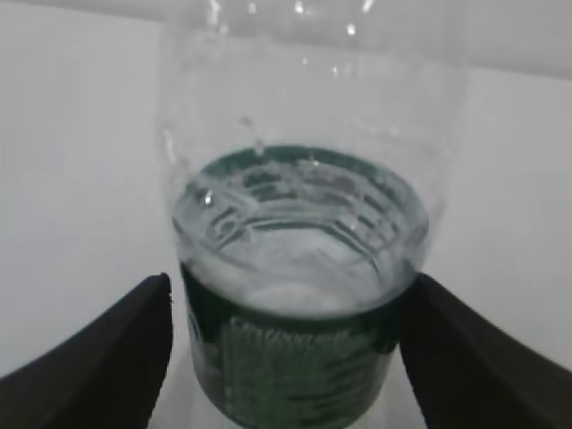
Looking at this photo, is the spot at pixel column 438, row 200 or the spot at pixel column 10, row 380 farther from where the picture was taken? the spot at pixel column 438, row 200
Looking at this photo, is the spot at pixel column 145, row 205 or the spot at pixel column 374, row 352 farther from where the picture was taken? the spot at pixel column 145, row 205
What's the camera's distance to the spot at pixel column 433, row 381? approx. 9.6 cm
